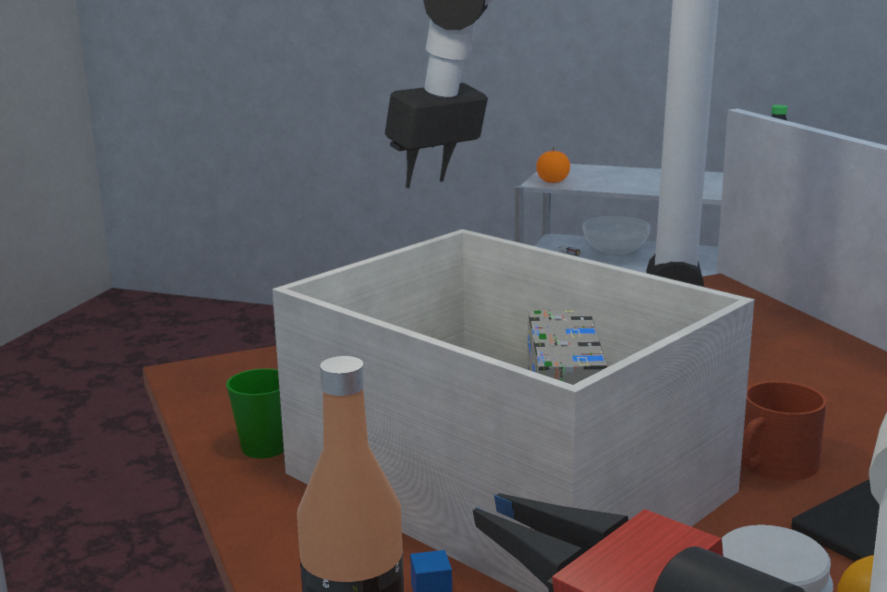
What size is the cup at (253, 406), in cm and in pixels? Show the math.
Physical size ≈ 10.5 cm
Edge pixels: (251, 370), (258, 457)
Size in the image = √((258 − 251)² + (457 − 370)²) = 87 px
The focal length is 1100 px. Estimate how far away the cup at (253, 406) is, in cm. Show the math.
Depth = focal length × physical size / size in the image = 1100 × 10.5 / 87 = 132.8 cm
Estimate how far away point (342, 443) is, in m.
0.772
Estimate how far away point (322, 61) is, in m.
3.745
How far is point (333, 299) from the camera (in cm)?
122.8
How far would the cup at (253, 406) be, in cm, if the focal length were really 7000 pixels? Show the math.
Depth = focal length × physical size / size in the image = 7000 × 10.5 / 87 = 844.8 cm
